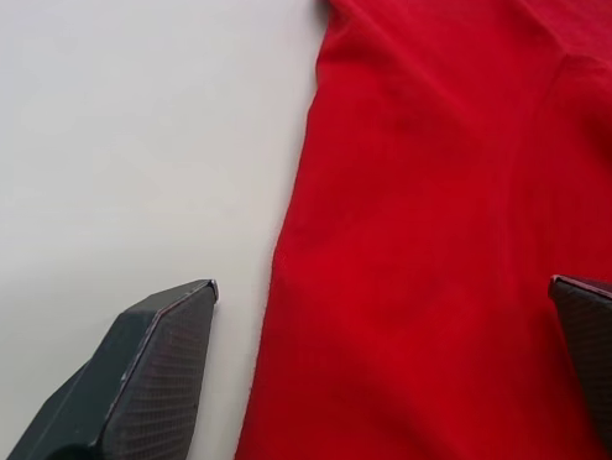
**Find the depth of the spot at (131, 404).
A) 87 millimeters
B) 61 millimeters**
B)

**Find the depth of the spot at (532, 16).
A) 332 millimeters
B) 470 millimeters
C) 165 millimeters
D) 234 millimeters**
C)

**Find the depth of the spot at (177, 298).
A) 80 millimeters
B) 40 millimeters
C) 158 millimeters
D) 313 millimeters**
A)

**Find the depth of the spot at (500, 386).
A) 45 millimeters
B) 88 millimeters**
B)

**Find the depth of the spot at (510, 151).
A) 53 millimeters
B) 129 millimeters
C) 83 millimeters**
B)

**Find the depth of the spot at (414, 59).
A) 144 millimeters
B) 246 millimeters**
A)

